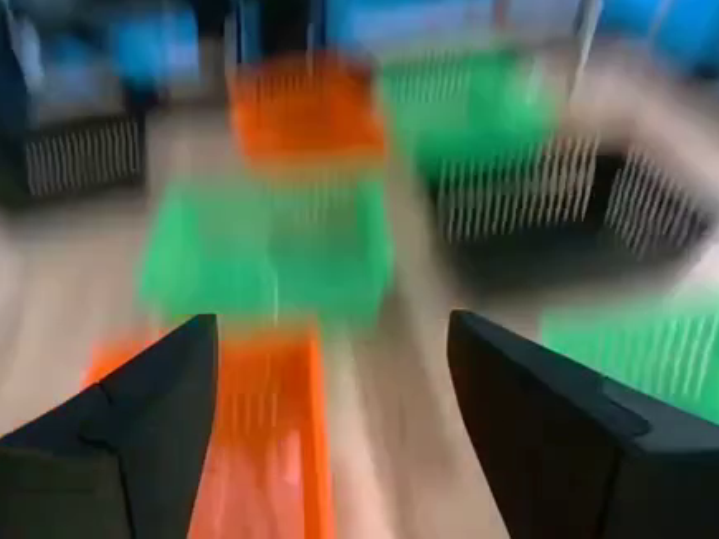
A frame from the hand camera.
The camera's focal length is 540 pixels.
am i left of the green basket at (x=268, y=252)
Reply YES or NO.
NO

What distance is the black basket at (x=566, y=215) from the camera at? I need it in centimeters.
approx. 40.1cm

Relative to the gripper, how far over to the left or right is the black basket at (x=566, y=215)? I need it in centimeters.
19.6cm to the right

Determine the axial distance between the fingertips and the green basket at (x=268, y=252). I need it in centimeters.
approx. 28.8cm

